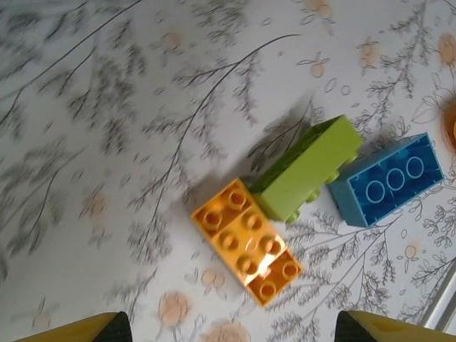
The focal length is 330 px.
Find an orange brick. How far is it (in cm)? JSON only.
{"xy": [245, 242], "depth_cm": 17.2}
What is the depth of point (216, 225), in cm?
16.5
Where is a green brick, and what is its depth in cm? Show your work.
Location: (305, 167)
Endpoints: (263, 210), (353, 126)
Size in pixels = √((353 − 263)² + (210 − 126)²) = 123 px
Actual size ≈ 6.5 cm
Depth = focal length × actual size ÷ size in pixels = 330 × 6.5 ÷ 123 = 17.4 cm
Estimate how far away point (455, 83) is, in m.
0.23
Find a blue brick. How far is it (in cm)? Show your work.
Location: (386, 179)
Endpoints: (338, 209), (434, 150)
Size in pixels = √((434 − 338)² + (209 − 150)²) = 113 px
Actual size ≈ 6.8 cm
Depth = focal length × actual size ÷ size in pixels = 330 × 6.8 ÷ 113 = 19.9 cm
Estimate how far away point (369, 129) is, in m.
0.21
